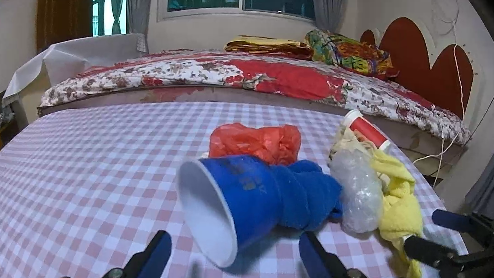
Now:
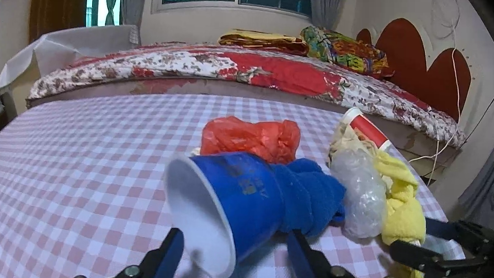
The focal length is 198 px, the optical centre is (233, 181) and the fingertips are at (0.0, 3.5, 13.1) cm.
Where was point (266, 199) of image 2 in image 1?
[264, 195]
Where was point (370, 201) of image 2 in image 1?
[365, 197]
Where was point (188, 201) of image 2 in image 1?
[198, 200]
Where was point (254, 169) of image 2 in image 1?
[254, 168]
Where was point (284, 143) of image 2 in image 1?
[285, 146]
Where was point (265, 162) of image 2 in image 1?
[266, 164]
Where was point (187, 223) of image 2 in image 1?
[196, 219]
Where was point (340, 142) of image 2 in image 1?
[339, 143]
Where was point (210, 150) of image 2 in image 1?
[217, 154]
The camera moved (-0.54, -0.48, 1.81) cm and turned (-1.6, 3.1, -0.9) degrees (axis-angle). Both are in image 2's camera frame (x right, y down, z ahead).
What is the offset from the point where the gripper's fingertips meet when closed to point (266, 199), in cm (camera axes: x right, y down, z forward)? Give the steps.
In image 1: (264, 195)
Lens distortion: small
Without the rotation = (264, 195) rotated by (1.6, -3.1, 0.9) degrees = (253, 190)
Parallax in x = 253 - 266 = -13 px
Pixels from centre = 253 - 233 = 20 px
Depth = (focal length * move right - pixels from centre * move ahead) / parallax = (198 * (-0.54) - 20 * 1.81) / (-13) = (-106.92 - 36.2) / (-13) = -143.12 / (-13) = 11.0 cm
Right of the camera = (x - centre x) * depth / focal length = (266 - 233) * 11.0 / 198 = 1.8 cm
Down from the camera = (y - centre y) * depth / focal length = (199 - 181) * 11.0 / 198 = 1.0 cm
From the fingertips = (right, down, depth) - fingertips = (1.8, 1.0, 11.0) - (0.0, 3.5, 13.1) = (1.8, -2.5, -2.1) cm
Is that point where the fingertips would close? no
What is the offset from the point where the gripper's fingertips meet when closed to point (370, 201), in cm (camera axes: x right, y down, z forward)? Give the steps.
In image 1: (365, 197)
Lens distortion: too large to triangulate
Depth: about 13.8 cm
Right of the camera: about 11.6 cm
Down from the camera: about 1.7 cm
From the fingertips = (right, down, depth) - fingertips = (11.6, 1.7, 13.8) - (0.0, 3.5, 13.1) = (11.6, -1.8, 0.7) cm
Is that point where the fingertips would close? no
